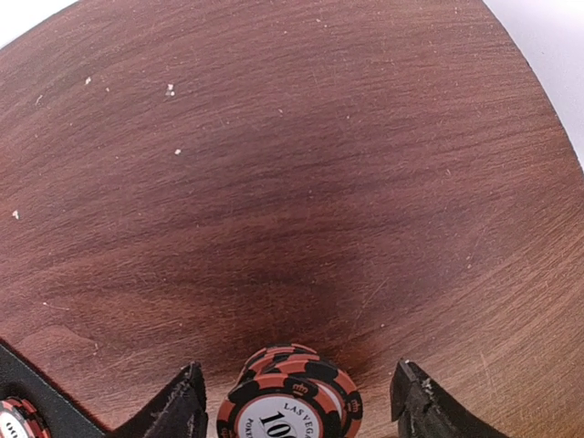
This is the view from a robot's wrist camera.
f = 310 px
How far left/right must the TCP travel to sit in line with the chip at x=270, y=405?
1.0 cm left
Work out how far the chip at x=270, y=405 is from the camera's viewpoint.
8.2 cm
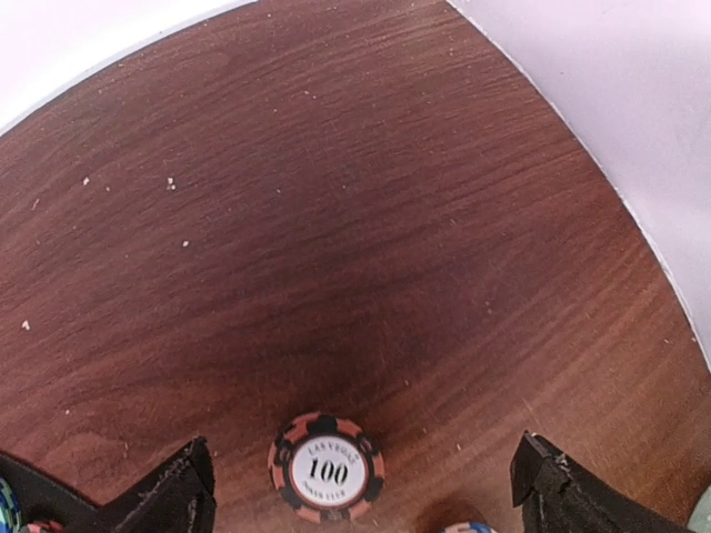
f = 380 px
How far left/right must the TCP travel to sit in line with the chip at x=327, y=469?
1.4 cm left
Work out how far the chip at x=327, y=469 is from the camera's viewpoint.
11.9 cm
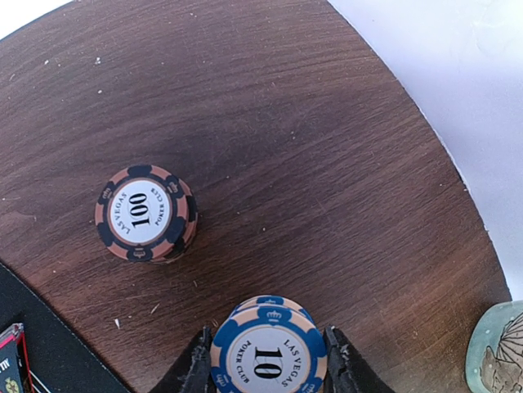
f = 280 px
How far left/right must the TCP travel to sit in line with the chip at x=267, y=348?
0.1 cm left
Work out how far the chip at x=267, y=348 is from the camera's viewpoint.
8.0 cm
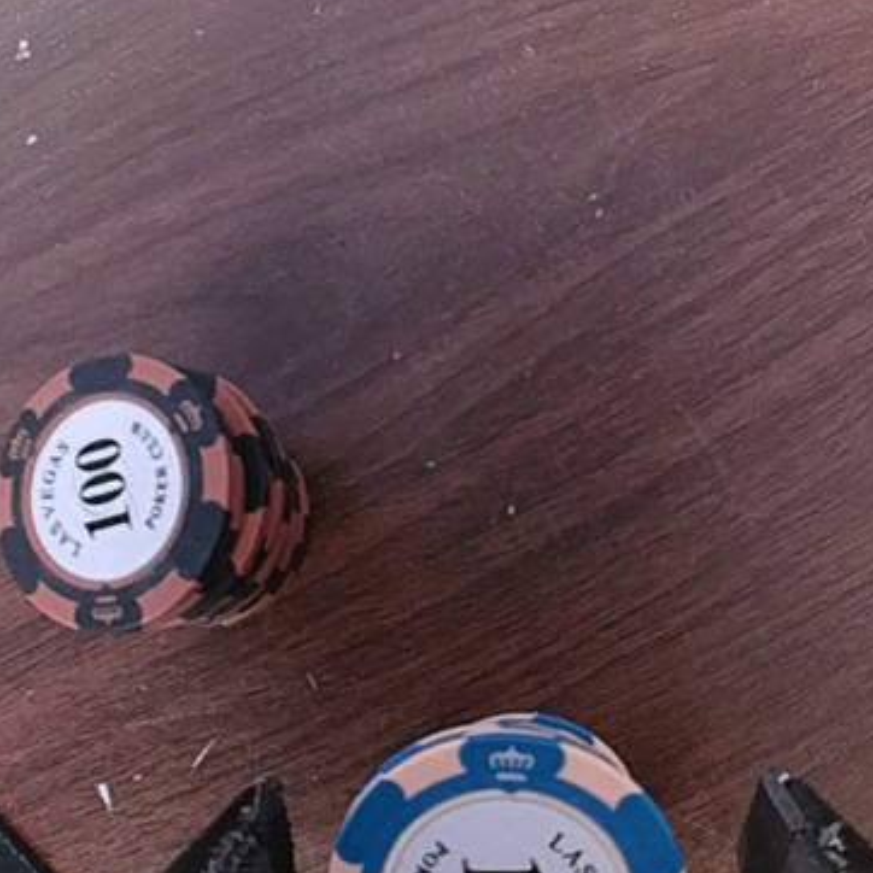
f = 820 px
How far left/right must the TCP travel to sit in line with the chip at x=495, y=854?
0.3 cm left
Work out how far the chip at x=495, y=854 is from the camera's viewpoint.
7.8 cm
